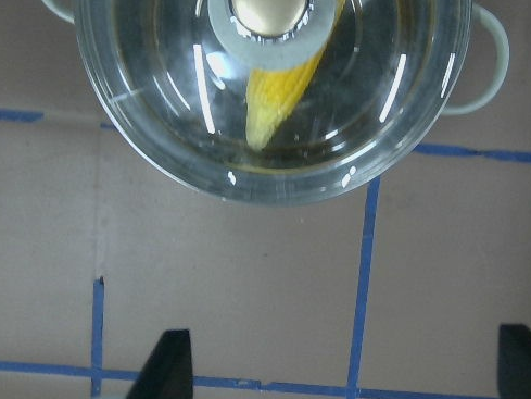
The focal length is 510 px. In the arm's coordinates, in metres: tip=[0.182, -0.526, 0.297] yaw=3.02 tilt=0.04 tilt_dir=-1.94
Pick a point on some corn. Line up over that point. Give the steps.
Corn: pixel (279, 90)
Going straight down, the gripper lands at: (315, 196)
Offset right in the image ~ -0.026 m
Offset up in the image ~ 0.090 m
Image right, in the arm's axes = (cos(yaw), sin(yaw)) = (cos(3.02), sin(3.02)) = (-0.993, 0.121)
Image up, in the arm's axes = (-sin(yaw), cos(yaw)) = (-0.121, -0.993)
Move = offset right * image right + offset up * image up = -0.026 * (-0.993, 0.121) + 0.090 * (-0.121, -0.993) = (0.015, -0.093) m
New position = tip + move = (0.182, -0.526) + (0.015, -0.093) = (0.197, -0.619) m
Length of the move = sqrt(0.015**2 + (-0.093)**2) = 0.094 m
Lined up before moving (within 0.02 m)? 0.094 >= 0.02, so no
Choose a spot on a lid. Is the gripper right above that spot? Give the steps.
Lid: pixel (389, 58)
Going straight down, the gripper lands at: (315, 196)
Offset right in the image ~ 0.057 m
Offset up in the image ~ 0.115 m
Image right, in the arm's axes = (cos(yaw), sin(yaw)) = (cos(3.02), sin(3.02)) = (-0.993, 0.121)
Image up, in the arm's axes = (-sin(yaw), cos(yaw)) = (-0.121, -0.993)
Move = offset right * image right + offset up * image up = 0.057 * (-0.993, 0.121) + 0.115 * (-0.121, -0.993) = (-0.071, -0.107) m
New position = tip + move = (0.182, -0.526) + (-0.071, -0.107) = (0.111, -0.633) m
Length of the move = sqrt((-0.071)**2 + (-0.107)**2) = 0.128 m
Lined up (within 0.02 m)? 0.128 >= 0.02, so no
